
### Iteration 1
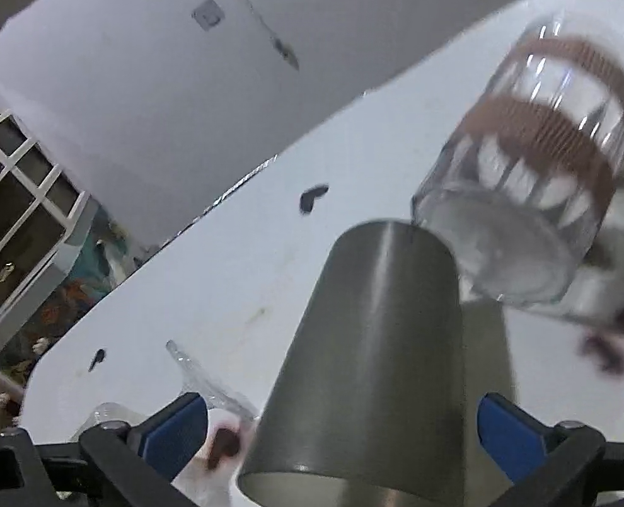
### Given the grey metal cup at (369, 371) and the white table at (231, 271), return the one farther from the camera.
The white table.

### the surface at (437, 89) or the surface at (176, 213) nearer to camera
The surface at (437, 89), it seems.

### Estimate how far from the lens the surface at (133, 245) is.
Roughly 1095 millimeters.

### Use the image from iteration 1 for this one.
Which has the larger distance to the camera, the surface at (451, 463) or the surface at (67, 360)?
the surface at (67, 360)


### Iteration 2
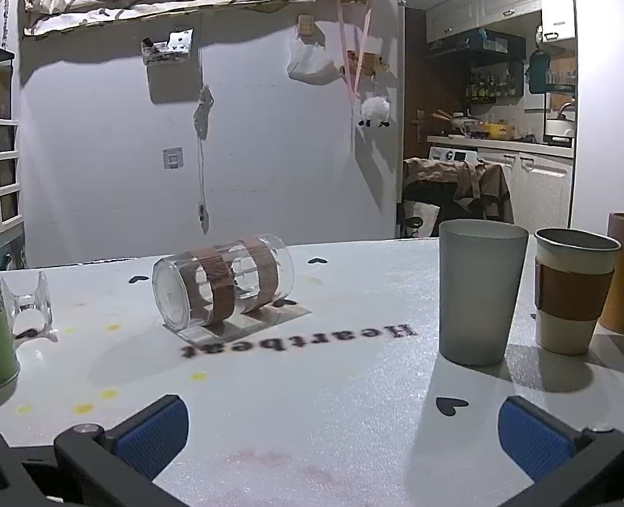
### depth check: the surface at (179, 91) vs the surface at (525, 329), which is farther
The surface at (179, 91) sits farther back.

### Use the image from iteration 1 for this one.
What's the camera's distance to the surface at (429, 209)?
Looks like 181 millimeters.

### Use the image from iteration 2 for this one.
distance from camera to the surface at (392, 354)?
401 millimeters or so.

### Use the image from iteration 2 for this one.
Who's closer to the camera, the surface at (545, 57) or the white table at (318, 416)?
It's the white table at (318, 416).

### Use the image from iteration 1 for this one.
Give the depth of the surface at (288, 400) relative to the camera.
Around 126 millimeters.

